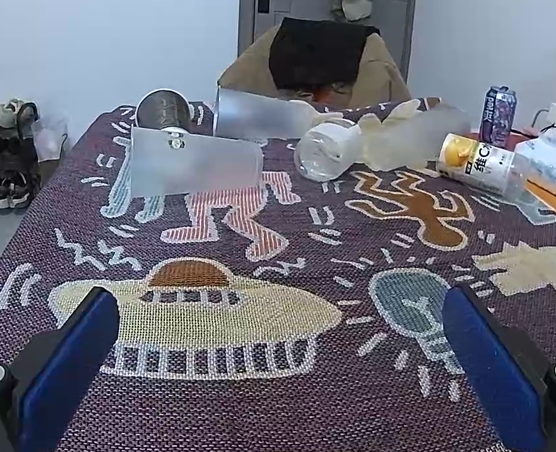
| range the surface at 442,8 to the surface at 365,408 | 73 inches |
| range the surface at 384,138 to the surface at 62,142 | 70 inches |
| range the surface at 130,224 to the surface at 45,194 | 4 inches |
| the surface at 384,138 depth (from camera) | 21 inches |
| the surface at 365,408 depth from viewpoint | 9 inches |
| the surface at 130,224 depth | 16 inches |
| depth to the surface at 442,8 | 61 inches |
